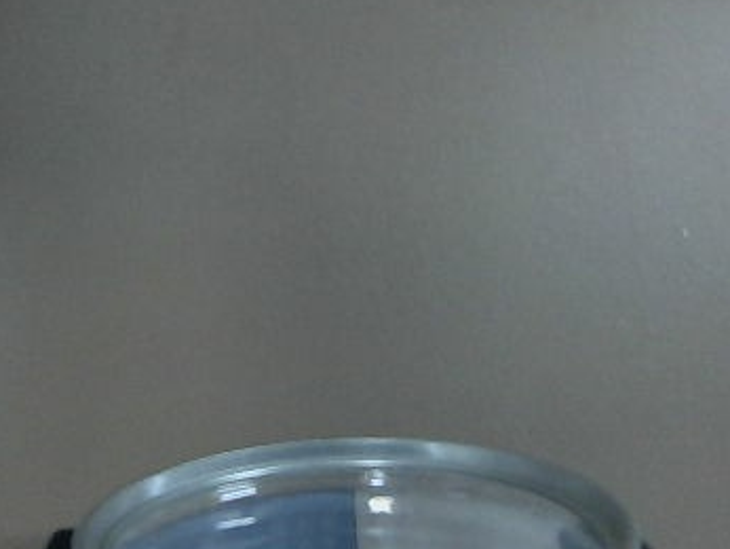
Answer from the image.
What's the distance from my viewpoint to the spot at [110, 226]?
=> 0.22 meters.
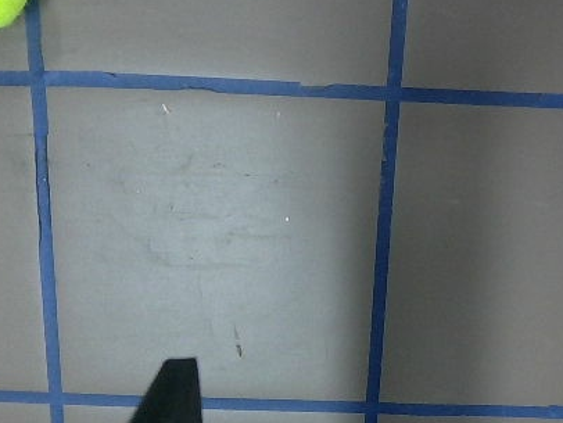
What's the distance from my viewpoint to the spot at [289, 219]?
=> 0.46 meters.
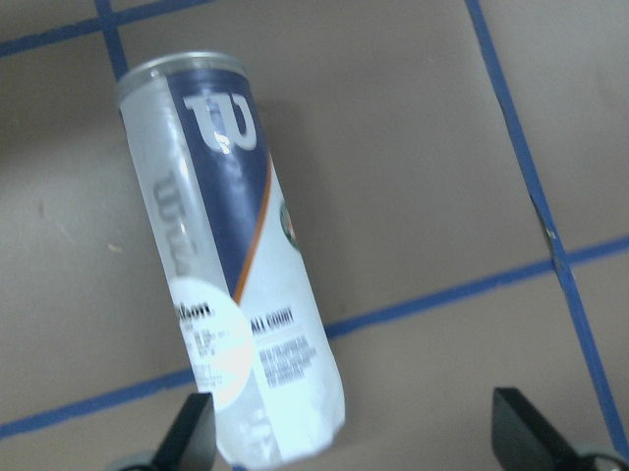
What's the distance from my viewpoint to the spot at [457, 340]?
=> 0.30 meters.
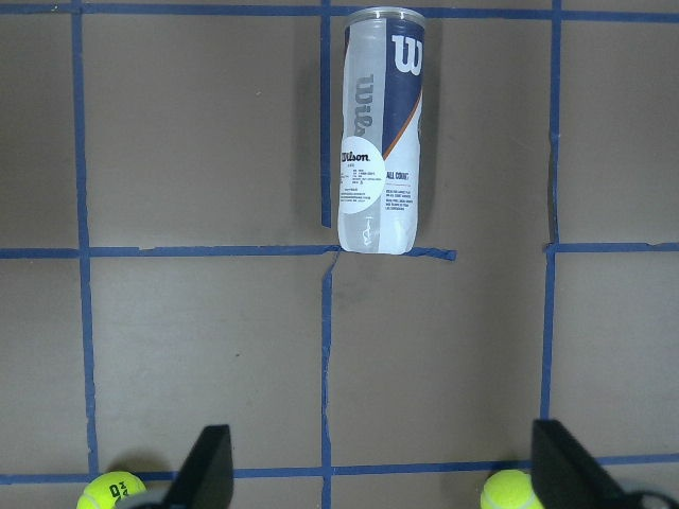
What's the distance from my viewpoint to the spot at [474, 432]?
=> 0.53 meters.
